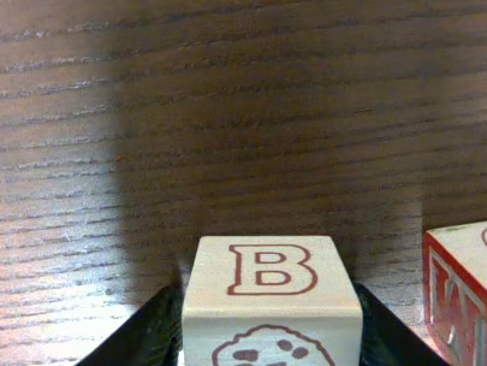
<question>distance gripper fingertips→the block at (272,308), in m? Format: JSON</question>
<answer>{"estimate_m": 0.028}</answer>
